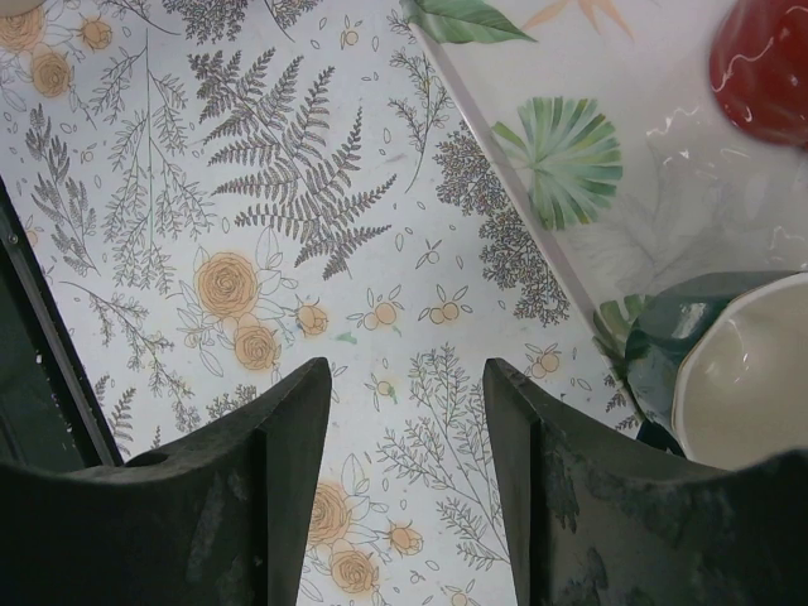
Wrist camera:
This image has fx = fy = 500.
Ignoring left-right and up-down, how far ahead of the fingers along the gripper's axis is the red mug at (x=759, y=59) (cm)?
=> 12 cm
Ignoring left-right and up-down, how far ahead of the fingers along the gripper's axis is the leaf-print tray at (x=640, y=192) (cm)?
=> 13 cm
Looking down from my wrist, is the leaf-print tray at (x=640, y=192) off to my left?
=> nope
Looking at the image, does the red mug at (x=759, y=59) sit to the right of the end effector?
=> yep
